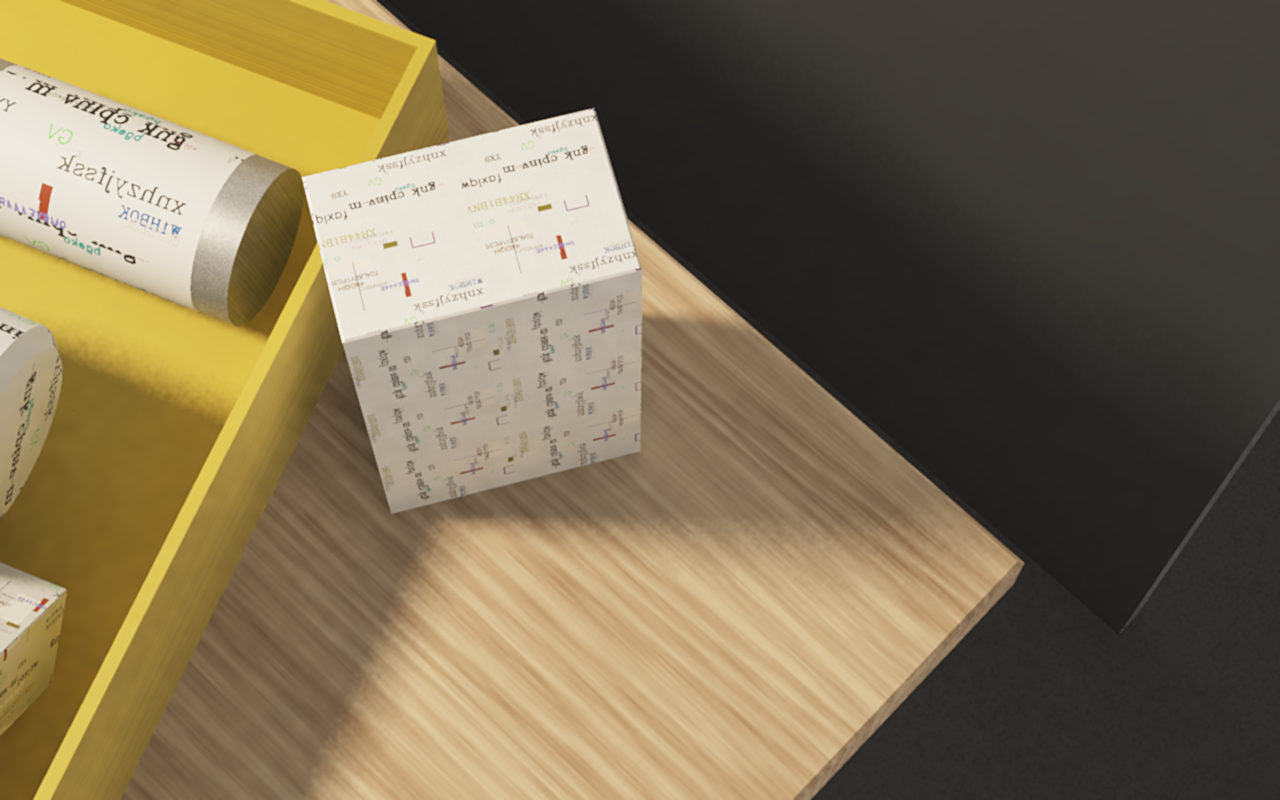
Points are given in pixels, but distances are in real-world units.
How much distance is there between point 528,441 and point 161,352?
0.513 feet

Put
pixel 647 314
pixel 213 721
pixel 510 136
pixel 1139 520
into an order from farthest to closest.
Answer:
1. pixel 1139 520
2. pixel 647 314
3. pixel 213 721
4. pixel 510 136

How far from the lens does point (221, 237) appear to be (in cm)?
86.5

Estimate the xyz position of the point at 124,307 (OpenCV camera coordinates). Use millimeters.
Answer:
(-200, -36, 920)

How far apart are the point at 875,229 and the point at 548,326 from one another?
684mm

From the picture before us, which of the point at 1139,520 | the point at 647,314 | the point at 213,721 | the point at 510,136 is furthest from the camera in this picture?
the point at 1139,520

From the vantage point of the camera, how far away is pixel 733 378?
91.3 cm

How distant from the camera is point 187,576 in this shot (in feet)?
2.726

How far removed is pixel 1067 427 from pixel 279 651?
682 mm

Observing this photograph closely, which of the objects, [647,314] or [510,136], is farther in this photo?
[647,314]

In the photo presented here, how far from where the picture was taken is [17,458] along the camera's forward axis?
0.850m

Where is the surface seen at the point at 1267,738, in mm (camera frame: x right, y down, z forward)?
(418, 225, 1582)

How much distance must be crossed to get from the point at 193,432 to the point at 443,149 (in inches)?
7.72

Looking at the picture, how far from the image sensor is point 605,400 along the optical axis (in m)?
0.844

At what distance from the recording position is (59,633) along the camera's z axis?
2.796 ft

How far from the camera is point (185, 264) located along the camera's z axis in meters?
0.870

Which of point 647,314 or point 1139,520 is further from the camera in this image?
point 1139,520

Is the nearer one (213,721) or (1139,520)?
(213,721)

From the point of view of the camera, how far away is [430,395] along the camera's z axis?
0.797 m

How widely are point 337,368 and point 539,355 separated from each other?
0.149 meters

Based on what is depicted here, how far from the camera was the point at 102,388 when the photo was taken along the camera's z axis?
90.8 cm

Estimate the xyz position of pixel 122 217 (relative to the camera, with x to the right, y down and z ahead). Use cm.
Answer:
(-19.0, -6.7, 87.1)

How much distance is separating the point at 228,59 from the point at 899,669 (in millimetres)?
362
